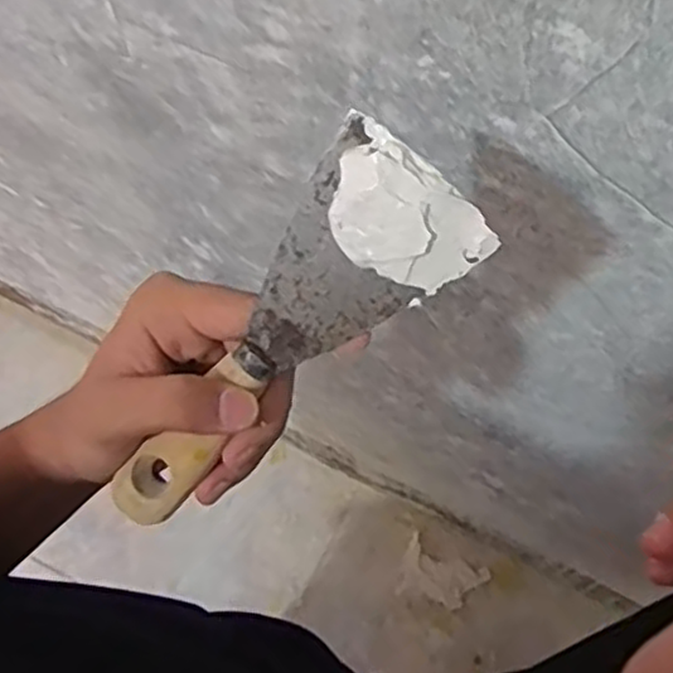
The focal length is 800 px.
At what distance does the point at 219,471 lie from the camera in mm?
335

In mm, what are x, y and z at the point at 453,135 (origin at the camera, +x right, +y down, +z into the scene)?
(55, -94, 370)

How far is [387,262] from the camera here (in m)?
0.287

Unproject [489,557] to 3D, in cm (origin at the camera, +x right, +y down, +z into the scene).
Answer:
(21.3, 30.6, 112.7)

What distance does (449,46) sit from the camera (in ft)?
1.051

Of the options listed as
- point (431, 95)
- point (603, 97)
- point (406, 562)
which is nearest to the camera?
point (603, 97)

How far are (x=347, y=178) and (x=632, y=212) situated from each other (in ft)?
0.485

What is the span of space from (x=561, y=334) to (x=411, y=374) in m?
0.208

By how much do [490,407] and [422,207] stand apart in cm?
40.2

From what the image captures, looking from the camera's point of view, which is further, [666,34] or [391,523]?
[391,523]

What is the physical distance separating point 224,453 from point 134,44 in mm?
245

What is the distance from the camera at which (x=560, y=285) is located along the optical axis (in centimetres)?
44.1

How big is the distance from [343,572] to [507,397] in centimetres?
58.8

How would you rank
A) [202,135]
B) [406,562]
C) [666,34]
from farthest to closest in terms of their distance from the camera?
[406,562] → [202,135] → [666,34]

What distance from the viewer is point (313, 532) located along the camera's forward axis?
1.141 meters

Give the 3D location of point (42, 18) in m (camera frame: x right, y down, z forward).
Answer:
(-0.169, -0.183, 0.460)

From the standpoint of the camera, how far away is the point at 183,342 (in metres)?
0.335

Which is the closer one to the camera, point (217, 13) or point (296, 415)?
point (217, 13)

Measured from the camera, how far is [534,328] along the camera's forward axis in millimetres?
496

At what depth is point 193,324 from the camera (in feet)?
1.082

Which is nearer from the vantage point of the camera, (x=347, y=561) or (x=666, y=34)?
(x=666, y=34)

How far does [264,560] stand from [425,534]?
225 mm

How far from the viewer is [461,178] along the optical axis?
1.301 ft
